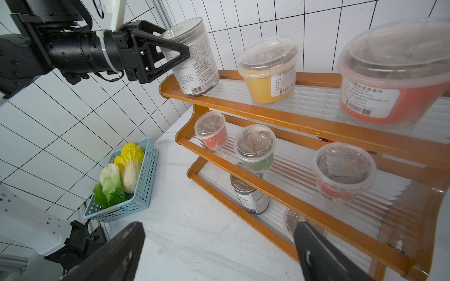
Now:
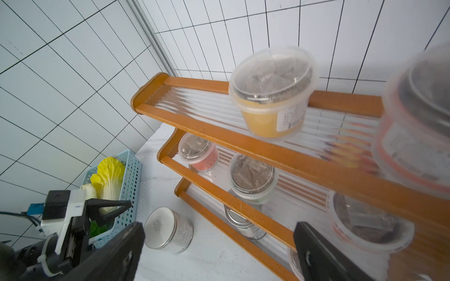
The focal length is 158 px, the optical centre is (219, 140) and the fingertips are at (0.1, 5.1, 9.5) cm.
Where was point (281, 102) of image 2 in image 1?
[272, 68]
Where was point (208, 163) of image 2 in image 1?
[219, 141]
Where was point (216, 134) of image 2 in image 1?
[226, 105]
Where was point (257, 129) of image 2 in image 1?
[257, 95]
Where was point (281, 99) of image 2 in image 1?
[272, 66]
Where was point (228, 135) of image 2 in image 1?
[235, 105]
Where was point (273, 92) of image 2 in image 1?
[267, 62]
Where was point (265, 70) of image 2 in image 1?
[263, 51]
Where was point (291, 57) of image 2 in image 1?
[283, 43]
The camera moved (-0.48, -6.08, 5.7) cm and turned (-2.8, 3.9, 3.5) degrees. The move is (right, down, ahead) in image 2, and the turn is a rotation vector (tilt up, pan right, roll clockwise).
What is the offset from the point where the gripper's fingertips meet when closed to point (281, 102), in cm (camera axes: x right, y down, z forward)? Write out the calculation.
Same point in image 1: (272, 68)
Lens distortion: small, but non-square pixels can throw off triangulation
Estimated depth ≈ 12.4 cm
Right of the camera ≈ 4.9 cm
Down from the camera ≈ -2.8 cm
From the fingertips = (right, down, depth) - fingertips = (4.9, -2.8, 12.4) - (0.1, 5.1, 9.5) = (4.8, -7.9, 2.9) cm
Is that point where the fingertips would close? no
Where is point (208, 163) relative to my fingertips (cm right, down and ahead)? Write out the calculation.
Same point in image 1: (219, 141)
Lens distortion: small
Corrected for the turn = (219, 141) rotated by (2.8, -3.9, -3.5) degrees = (208, 134)
Parallax in y = 134 - 163 = -29 px
Pixels from centre = 134 - 140 = -6 px
Depth = (focal length × move down - pixels from centre × move ahead) / parallax = (158 × (-6.08) - (-6) × 5.7) / (-29) = (-960.64 - (-34.2)) / (-29) = -926.44 / (-29) = 31.9 cm
Right of the camera ≈ -2.2 cm
Down from the camera ≈ 4.3 cm
From the fingertips = (right, down, depth) - fingertips = (-2.2, 4.3, 31.9) - (0.1, 5.1, 9.5) = (-2.3, -0.8, 22.4) cm
Is that point where the fingertips would close? no
